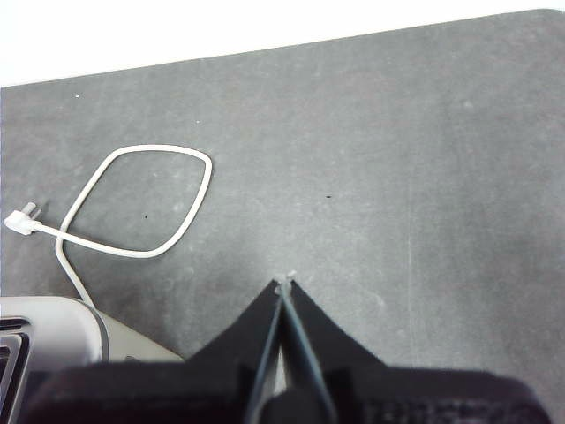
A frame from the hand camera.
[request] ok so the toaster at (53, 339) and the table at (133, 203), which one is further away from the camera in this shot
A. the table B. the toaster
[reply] A
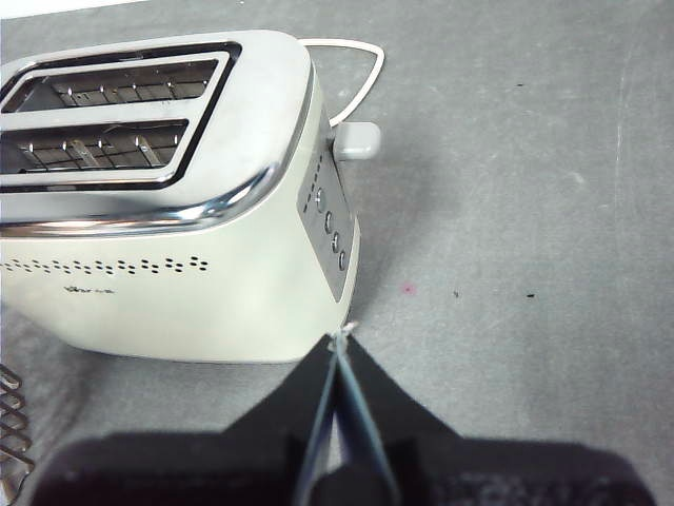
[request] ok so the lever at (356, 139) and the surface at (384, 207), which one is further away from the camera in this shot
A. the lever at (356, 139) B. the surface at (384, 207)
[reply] B
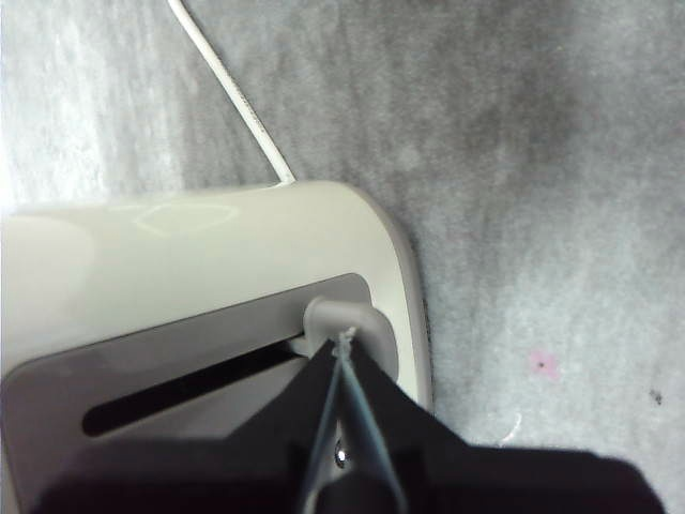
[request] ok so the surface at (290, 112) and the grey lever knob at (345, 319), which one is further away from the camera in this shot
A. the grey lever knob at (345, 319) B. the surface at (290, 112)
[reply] B
